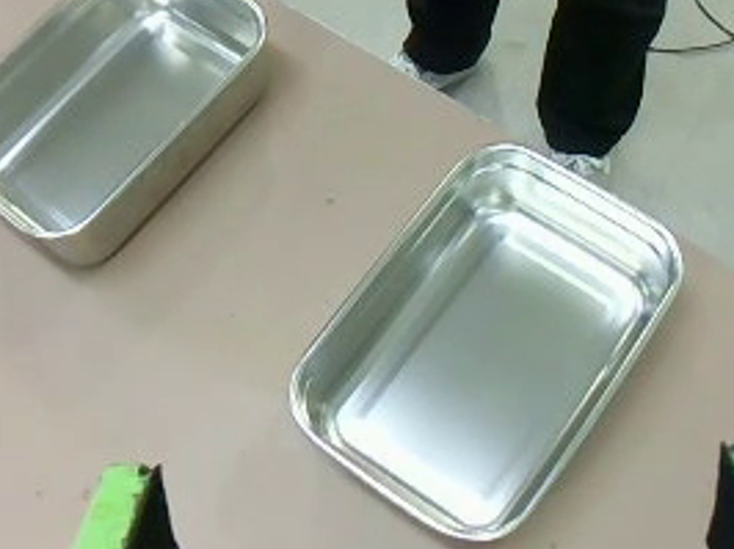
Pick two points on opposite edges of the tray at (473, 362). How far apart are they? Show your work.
Actual size: about 13.1 cm
Edges: (382, 260), (599, 416)
Apparent size = sqrt((599 - 382)^2 + (416 - 260)^2) = 267 px
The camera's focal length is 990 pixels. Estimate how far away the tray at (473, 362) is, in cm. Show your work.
Depth = focal length * actual size / apparent size = 990 * 13.1 / 267 = 48.6 cm
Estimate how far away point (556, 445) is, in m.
0.459
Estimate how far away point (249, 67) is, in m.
0.549
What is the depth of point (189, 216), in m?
0.561
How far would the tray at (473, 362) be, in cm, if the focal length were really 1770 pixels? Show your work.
Depth = focal length * actual size / apparent size = 1770 * 13.1 / 267 = 86.8 cm
